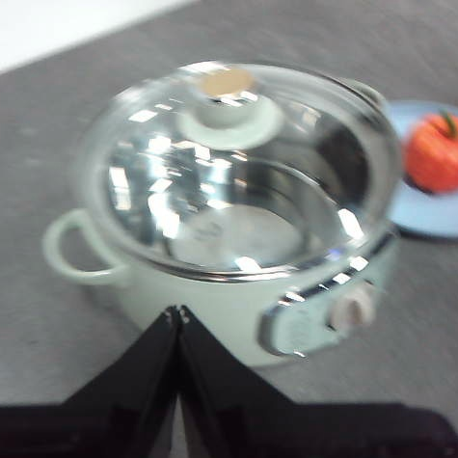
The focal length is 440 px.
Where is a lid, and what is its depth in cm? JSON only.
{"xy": [239, 173], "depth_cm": 43.3}
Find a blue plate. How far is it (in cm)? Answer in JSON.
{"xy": [438, 216], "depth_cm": 43.5}
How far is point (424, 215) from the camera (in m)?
0.44
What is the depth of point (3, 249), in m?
0.48
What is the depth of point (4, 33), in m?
0.72
